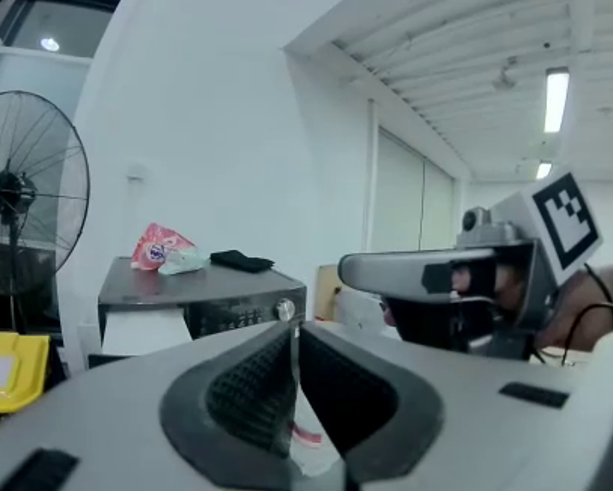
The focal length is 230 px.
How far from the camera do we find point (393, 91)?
7.458ft

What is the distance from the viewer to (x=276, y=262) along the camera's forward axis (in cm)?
164.7

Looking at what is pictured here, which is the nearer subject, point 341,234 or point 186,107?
point 186,107

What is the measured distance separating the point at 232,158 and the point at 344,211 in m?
1.14

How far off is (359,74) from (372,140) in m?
0.71

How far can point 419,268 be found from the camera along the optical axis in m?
0.13

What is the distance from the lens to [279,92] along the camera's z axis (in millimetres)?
1435

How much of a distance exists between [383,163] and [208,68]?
7.377ft

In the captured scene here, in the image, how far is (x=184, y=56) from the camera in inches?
37.74

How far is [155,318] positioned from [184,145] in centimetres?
103.6

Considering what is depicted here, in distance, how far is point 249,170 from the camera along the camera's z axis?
1.40 m

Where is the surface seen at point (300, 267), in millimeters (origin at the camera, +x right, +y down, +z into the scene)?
(-47, 174, 1804)

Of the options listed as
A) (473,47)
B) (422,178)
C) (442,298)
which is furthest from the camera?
(422,178)

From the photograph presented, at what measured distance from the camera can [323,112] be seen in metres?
1.75

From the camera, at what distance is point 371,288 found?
13.3 cm

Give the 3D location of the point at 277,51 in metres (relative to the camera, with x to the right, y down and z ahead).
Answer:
(-0.204, -1.482, 1.351)

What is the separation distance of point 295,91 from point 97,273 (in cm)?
182.2

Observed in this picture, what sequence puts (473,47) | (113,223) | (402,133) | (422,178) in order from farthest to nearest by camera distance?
(422,178), (402,133), (473,47), (113,223)

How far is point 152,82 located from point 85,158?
0.67 m

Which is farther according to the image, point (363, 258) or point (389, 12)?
point (389, 12)

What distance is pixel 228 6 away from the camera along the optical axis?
101.4 cm

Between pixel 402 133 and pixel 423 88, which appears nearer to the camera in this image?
pixel 423 88

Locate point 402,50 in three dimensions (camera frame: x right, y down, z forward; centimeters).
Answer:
(93.7, -175.2, 154.8)
